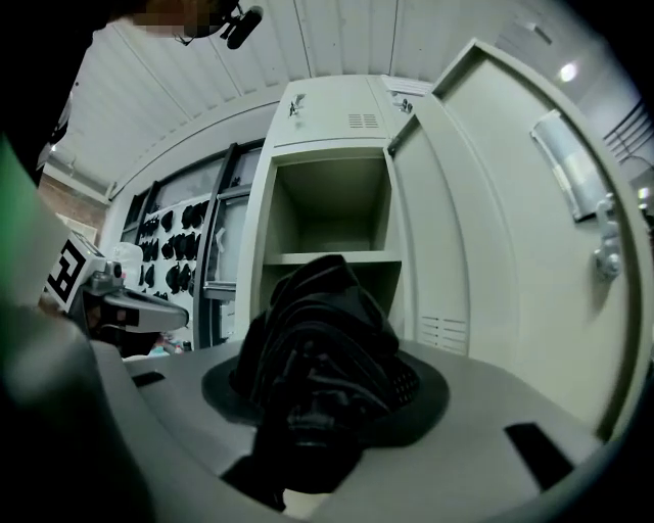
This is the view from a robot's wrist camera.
Taking depth into account, what's the distance between the shelf at (294, 258) and pixel (454, 337)? Use centimetres.
roughly 27.7 cm
In this image, is the shelf at (294, 258) over 50 cm away from the camera?
no
How far does the camera sit from pixel (414, 302)? Use centimetres.
roughly 21.5 cm
Distance of pixel (450, 153) from the lens? Use centimetres.
roughly 13.7 cm
Pixel (305, 124) and pixel (196, 232): how much farther off is the second one? Use centimetres.
roughly 91.1 cm
closer to camera: pixel (454, 337) or pixel (389, 228)?
pixel (454, 337)
What distance separates pixel (330, 138) from the camera? Use centimetres.
roughly 28.4 cm
